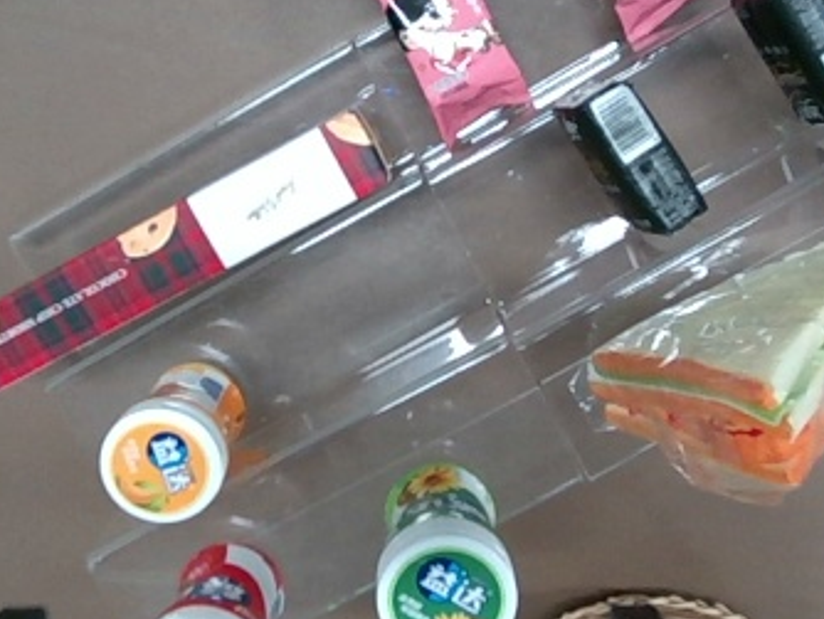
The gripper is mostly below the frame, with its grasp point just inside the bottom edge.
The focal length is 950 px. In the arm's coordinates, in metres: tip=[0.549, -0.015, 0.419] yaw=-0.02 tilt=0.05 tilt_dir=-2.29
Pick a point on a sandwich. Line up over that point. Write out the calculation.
Sandwich: pixel (746, 378)
Where the gripper would land: (409, 255)
Gap right in the picture ≈ 0.123 m
Gap up in the picture ≈ -0.011 m
Picture right, in the arm's axes = (cos(yaw), sin(yaw)) = (cos(-0.02), sin(-0.02)) = (1.000, -0.020)
Picture up, in the arm's axes = (-sin(yaw), cos(yaw)) = (0.020, 1.000)
Move = gap right * picture right + gap up * picture up = 0.123 * (1.000, -0.020) + (-0.011) * (0.020, 1.000) = (0.123, -0.013) m
Goal = tip + move = (0.549, -0.015) + (0.123, -0.013) = (0.672, -0.028) m
Length of the move = sqrt(0.123^2 + (-0.013)^2) = 0.124 m
Already lined up (within 0.02 m)? 0.124 >= 0.02, so no
